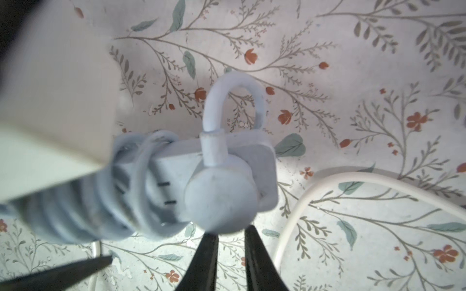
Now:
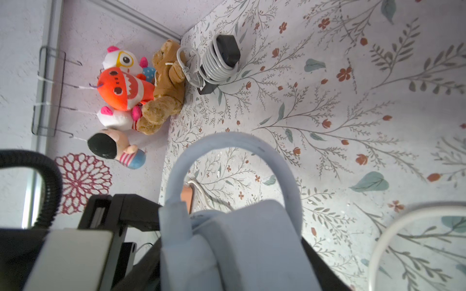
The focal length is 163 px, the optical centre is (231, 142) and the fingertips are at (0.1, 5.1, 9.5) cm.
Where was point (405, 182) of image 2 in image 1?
[320, 148]
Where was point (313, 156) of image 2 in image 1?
[225, 106]
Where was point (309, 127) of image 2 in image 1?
[224, 56]
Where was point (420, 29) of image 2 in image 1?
out of view
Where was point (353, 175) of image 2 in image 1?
[271, 137]
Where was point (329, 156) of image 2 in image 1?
[247, 109]
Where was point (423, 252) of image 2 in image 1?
[317, 215]
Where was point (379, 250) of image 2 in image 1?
[290, 226]
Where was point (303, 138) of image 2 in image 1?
[212, 74]
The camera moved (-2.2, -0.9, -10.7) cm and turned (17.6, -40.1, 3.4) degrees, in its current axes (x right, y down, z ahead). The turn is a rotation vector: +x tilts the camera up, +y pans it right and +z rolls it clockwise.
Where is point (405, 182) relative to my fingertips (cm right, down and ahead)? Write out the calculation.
Same point in image 1: (320, 148)
Lens distortion: small
Corrected for the turn = (320, 148) rotated by (-17.6, 40.1, -3.4) degrees = (697, 234)
Shift in x = 697 − 405 = 292 px
Pixels from centre = 697 − 231 = 466 px
Depth = (focal length × move right − pixels from centre × move ahead) ÷ shift = (163 × (-2.2) − 466 × (-10.7)) ÷ 292 = (-358.6 − (-4986.2)) ÷ 292 = 4627.6 ÷ 292 = 15.8 cm
Right of the camera ≈ 17.0 cm
Down from the camera ≈ 3.7 cm
From the fingertips = (right, down, depth) − fingertips = (17.0, 3.7, 15.8) − (0.1, 5.1, 9.5) = (16.9, -1.4, 6.3) cm
Between the fingers? no
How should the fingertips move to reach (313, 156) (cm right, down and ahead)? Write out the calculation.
Same point in image 1: (225, 106)
Lens distortion: small
Corrected for the turn = (225, 106) rotated by (-17.6, 40.1, -3.4) degrees = (357, 153)
Shift in x = 357 − 313 = 44 px
Pixels from centre = 357 − 231 = 126 px
Depth = (focal length × move right − pixels from centre × move ahead) ÷ shift = (163 × (-2.2) − 126 × (-10.7)) ÷ 44 = (-358.6 − (-1348.2)) ÷ 44 = 989.6 ÷ 44 = 22.5 cm
Right of the camera ≈ 11.5 cm
Down from the camera ≈ 1.8 cm
From the fingertips = (right, down, depth) − fingertips = (11.5, 1.8, 22.5) − (0.1, 5.1, 9.5) = (11.4, -3.3, 13.0) cm
Between the fingers? no
